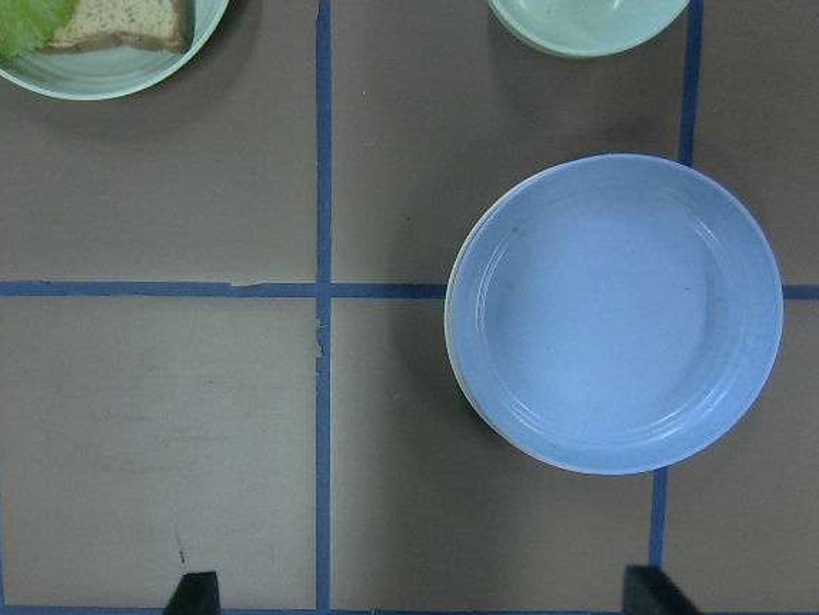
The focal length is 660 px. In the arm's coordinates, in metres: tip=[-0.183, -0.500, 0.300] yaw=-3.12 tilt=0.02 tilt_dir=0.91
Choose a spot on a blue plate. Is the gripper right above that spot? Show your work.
Blue plate: at (613, 306)
Where the gripper would land: (390, 371)
Error right in the picture ≈ 0.153 m
Error up in the picture ≈ 0.046 m
Picture right, in the arm's axes = (cos(yaw), sin(yaw)) = (cos(-3.12), sin(-3.12)) = (-1.000, -0.022)
Picture up, in the arm's axes = (-sin(yaw), cos(yaw)) = (0.022, -1.000)
Move = error right × picture right + error up × picture up = 0.153 × (-1.000, -0.022) + 0.046 × (0.022, -1.000) = (-0.152, -0.049) m
Target = tip + move = (-0.183, -0.500) + (-0.152, -0.049) = (-0.335, -0.549) m
Distance to move = √((-0.152)² + (-0.049)²) = 0.160 m
Lined up (within 0.02 m)? 0.160 ≥ 0.02, so no
